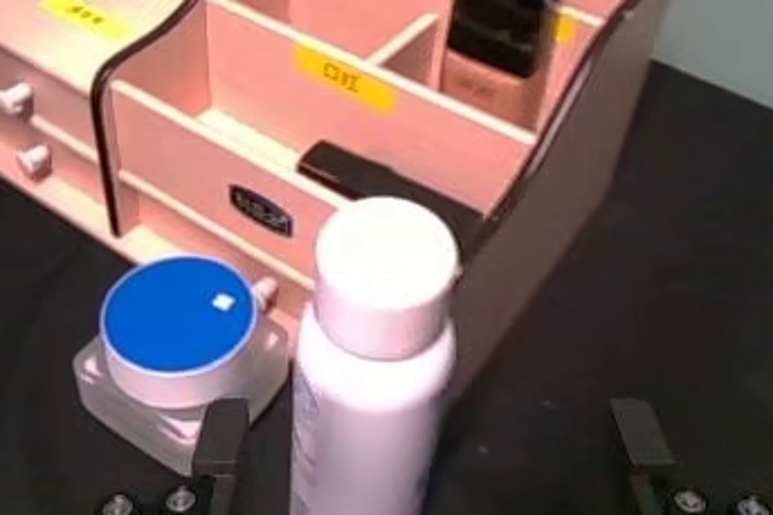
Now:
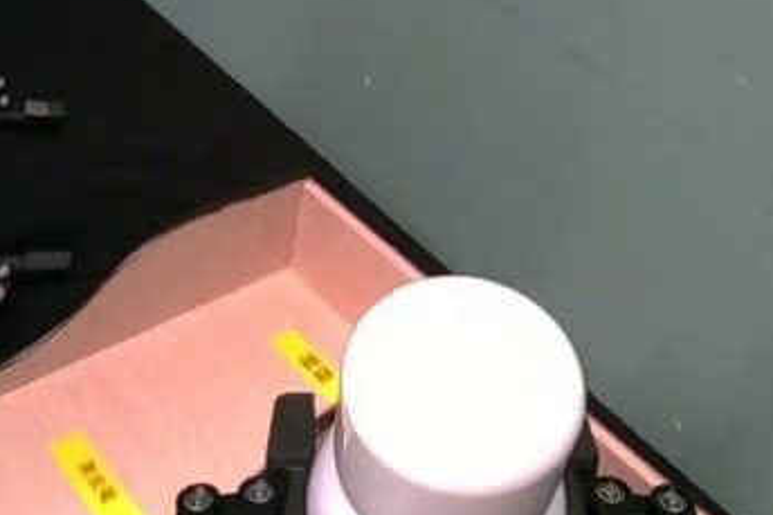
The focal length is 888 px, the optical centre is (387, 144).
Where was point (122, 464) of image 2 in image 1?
[103, 4]
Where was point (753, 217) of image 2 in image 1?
out of view
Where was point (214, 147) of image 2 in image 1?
out of view
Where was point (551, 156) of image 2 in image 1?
out of view
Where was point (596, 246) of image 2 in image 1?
out of view
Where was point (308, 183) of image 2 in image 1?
out of view
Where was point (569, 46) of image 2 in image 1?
out of view
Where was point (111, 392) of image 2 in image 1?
out of view
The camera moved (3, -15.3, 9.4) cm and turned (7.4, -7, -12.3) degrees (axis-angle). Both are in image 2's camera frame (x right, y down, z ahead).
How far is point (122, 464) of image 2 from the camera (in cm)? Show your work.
Match in image 1: (103, 4)
Lens distortion: small
With the camera's turn undone = (103, 4) rotated by (-7.4, 7, 12.3) degrees = (244, 78)
Parallax in y = 78 - 464 = -386 px
Pixels from centre = 78 - 144 = -66 px
Depth = (focal length · move down - pixels from centre · move ahead) / parallax = (888 · (-15.3) - (-66) · 9.4) / (-386) = (-13586.4 - (-620.4)) / (-386) = -12966 / (-386) = 33.6 cm
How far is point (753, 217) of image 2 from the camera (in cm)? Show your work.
Match in image 1: out of view, so can't triangulate
Depth by eye ≈ 42.7 cm
